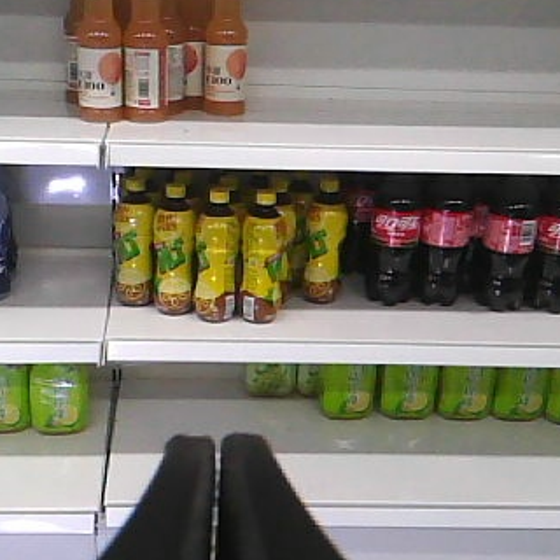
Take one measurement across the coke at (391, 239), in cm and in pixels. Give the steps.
Physical span ≈ 7.7 cm
Endpoints: (369, 237), (418, 243)
Apparent span = √((418 - 369)² + (243 - 237)²) = 49 px
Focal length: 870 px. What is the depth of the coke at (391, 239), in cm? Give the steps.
Depth = focal length · physical span / apparent span = 870 · 7.7 / 49 = 136.7 cm
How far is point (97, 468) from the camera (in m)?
1.416
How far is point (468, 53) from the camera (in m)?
1.475
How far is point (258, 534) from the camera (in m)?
0.090
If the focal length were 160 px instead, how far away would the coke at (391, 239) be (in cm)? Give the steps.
Depth = focal length · physical span / apparent span = 160 · 7.7 / 49 = 25.1 cm
